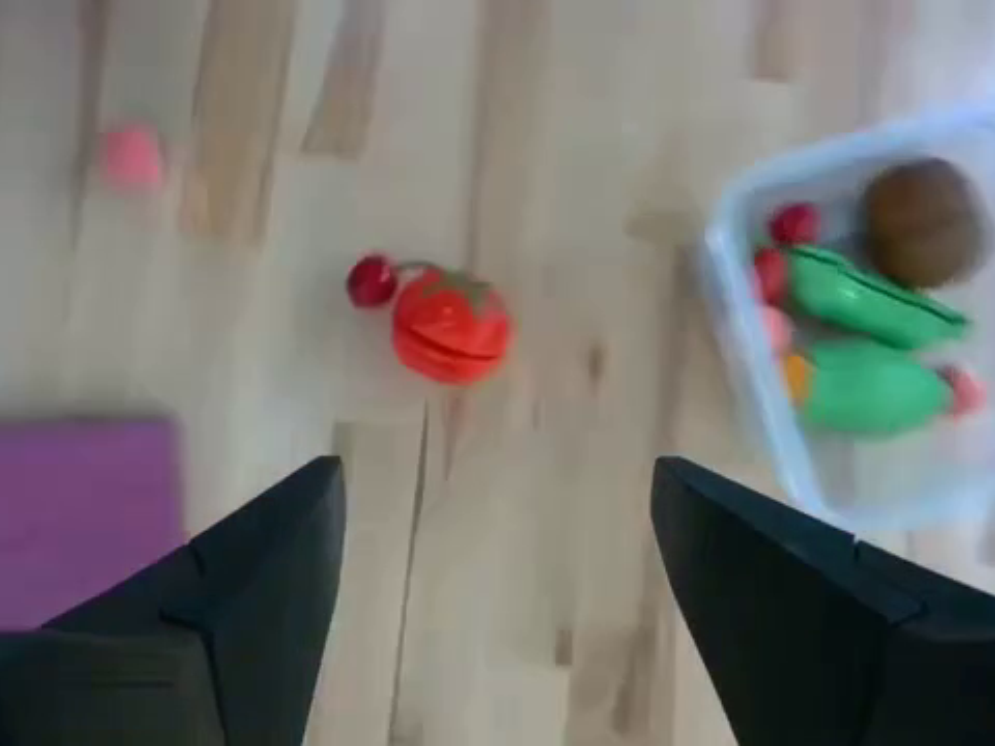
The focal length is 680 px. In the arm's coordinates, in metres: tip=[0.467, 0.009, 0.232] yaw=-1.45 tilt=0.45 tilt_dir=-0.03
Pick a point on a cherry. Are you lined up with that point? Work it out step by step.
Cherry: at (370, 280)
Spot straight below the gripper: (443, 451)
Gap right in the picture ~ -0.037 m
Gap up in the picture ~ 0.083 m
Picture right, in the arm's axes = (cos(yaw), sin(yaw)) = (cos(-1.45), sin(-1.45)) = (0.121, -0.993)
Picture up, in the arm's axes = (-sin(yaw), cos(yaw)) = (0.993, 0.121)
Move = gap right * picture right + gap up * picture up = -0.037 * (0.121, -0.993) + 0.083 * (0.993, 0.121) = (0.078, 0.047) m
New position = tip + move = (0.467, 0.009) + (0.078, 0.047) = (0.545, 0.056) m
Distance to move = sqrt(0.078**2 + 0.047**2) = 0.091 m
Lined up (within 0.02 m)? 0.091 >= 0.02, so no
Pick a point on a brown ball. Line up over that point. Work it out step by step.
Brown ball: at (919, 204)
Spot straight below the gripper: (443, 451)
Gap right in the picture ~ 0.233 m
Gap up in the picture ~ 0.124 m
Picture right, in the arm's axes = (cos(yaw), sin(yaw)) = (cos(-1.45), sin(-1.45)) = (0.121, -0.993)
Picture up, in the arm's axes = (-sin(yaw), cos(yaw)) = (0.993, 0.121)
Move = gap right * picture right + gap up * picture up = 0.233 * (0.121, -0.993) + 0.124 * (0.993, 0.121) = (0.151, -0.216) m
New position = tip + move = (0.467, 0.009) + (0.151, -0.216) = (0.618, -0.207) m
Distance to move = sqrt(0.151**2 + (-0.216)**2) = 0.264 m
Lined up before moving (within 0.02 m)? 0.264 >= 0.02, so no
